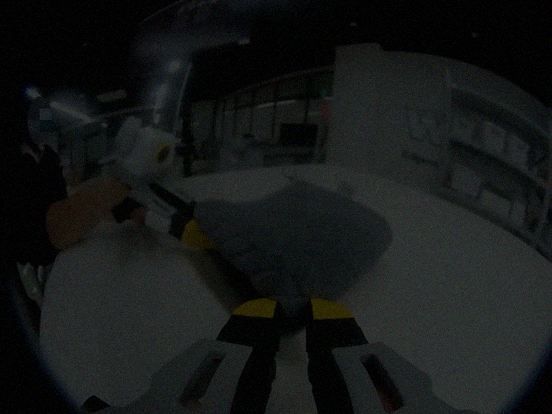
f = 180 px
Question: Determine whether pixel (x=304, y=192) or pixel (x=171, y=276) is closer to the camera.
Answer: Closer: pixel (x=171, y=276)

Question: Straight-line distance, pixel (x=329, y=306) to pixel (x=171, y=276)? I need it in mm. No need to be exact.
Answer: I'd say 168 mm.

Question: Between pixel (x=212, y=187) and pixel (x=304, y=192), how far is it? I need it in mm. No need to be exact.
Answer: It comes to 322 mm.

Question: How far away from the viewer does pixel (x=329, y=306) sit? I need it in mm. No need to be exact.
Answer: That's 95 mm.

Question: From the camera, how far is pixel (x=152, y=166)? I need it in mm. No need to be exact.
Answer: The depth is 170 mm.

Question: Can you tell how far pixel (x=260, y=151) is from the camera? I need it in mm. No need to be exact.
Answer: The camera is 2090 mm from pixel (x=260, y=151).

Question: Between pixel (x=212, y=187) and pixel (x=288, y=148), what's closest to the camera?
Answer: It's pixel (x=212, y=187).

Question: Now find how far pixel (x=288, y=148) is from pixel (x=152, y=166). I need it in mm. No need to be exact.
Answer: My estimate is 2333 mm.

